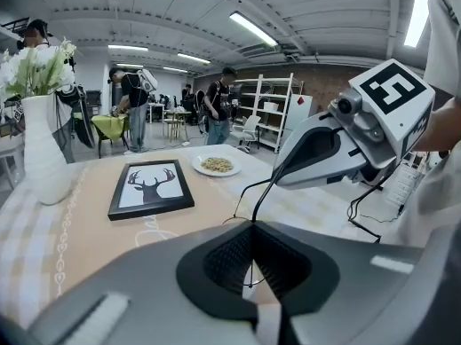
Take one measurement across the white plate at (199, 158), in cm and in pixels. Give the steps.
Real size ~ 15.0 cm
Edge pixels: (192, 165), (240, 165)
Size in the image = 240 - 192 = 48 px
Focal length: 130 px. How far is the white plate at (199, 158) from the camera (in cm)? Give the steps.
Depth = focal length * real size / size in the image = 130 * 15.0 / 48 = 40.6 cm
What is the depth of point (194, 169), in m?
0.371
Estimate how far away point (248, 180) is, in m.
0.371
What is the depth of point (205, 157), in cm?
44.5
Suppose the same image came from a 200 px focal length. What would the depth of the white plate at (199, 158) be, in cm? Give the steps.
Depth = focal length * real size / size in the image = 200 * 15.0 / 48 = 62.5 cm
